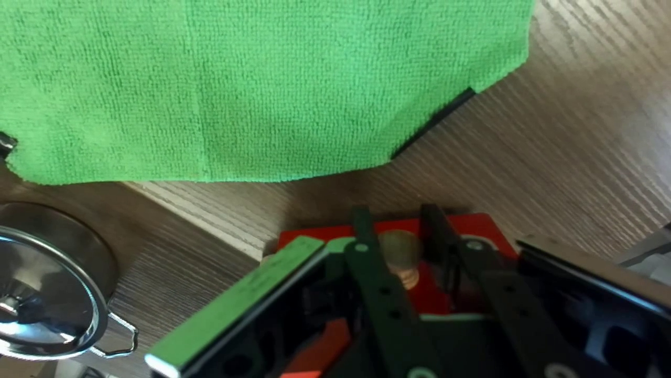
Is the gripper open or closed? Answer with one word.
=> Closed
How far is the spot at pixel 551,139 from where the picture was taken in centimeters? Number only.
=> 19.9
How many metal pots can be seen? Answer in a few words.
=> One metal pot
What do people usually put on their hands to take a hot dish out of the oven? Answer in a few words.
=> Oven mitts
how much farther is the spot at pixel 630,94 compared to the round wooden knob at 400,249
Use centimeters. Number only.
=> 6.1
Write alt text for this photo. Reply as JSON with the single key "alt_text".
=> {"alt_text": "Wrist camera view of a black gripper over a red object on a wooden surface, with a green cloth and a lidded metal pot nearby."}
